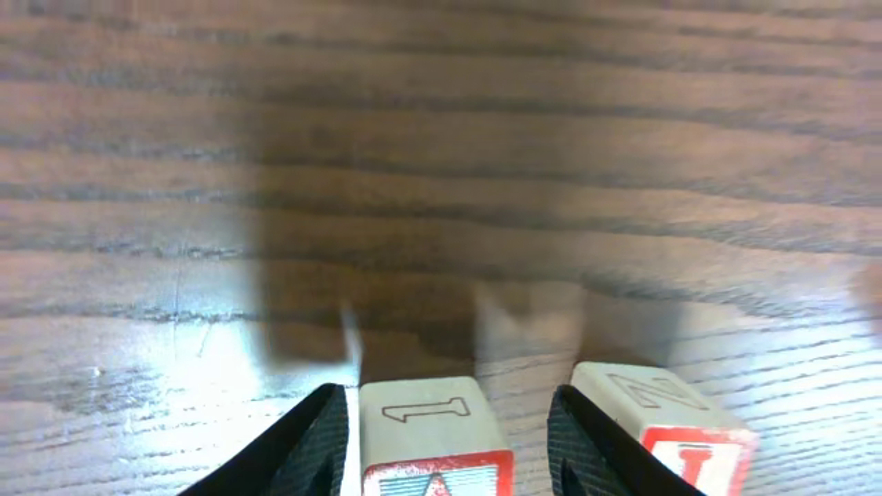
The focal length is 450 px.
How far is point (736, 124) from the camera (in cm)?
11.5
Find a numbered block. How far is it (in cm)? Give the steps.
Pixel: (436, 452)
Endpoints: (361, 436), (503, 436)
Apparent size = 503 − 361 = 142 px
Physical size ≈ 2.8 cm
Distance from the camera = focal length × physical size / apparent size = 450 × 2.8 / 142 = 8.9 cm
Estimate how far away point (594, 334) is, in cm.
12.0
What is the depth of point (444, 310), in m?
0.11
